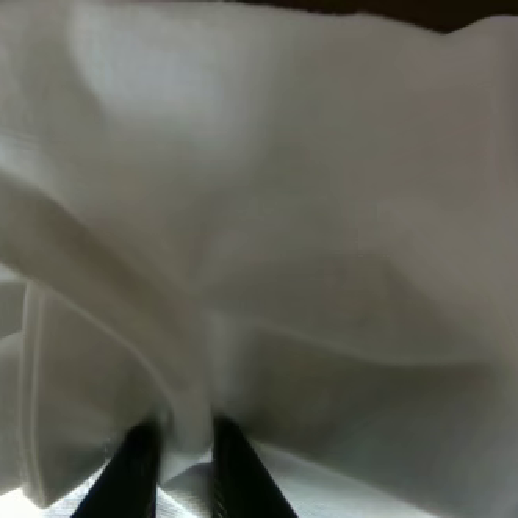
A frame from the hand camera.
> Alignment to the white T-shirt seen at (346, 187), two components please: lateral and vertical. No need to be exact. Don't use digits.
Right by one inch, up by two inches
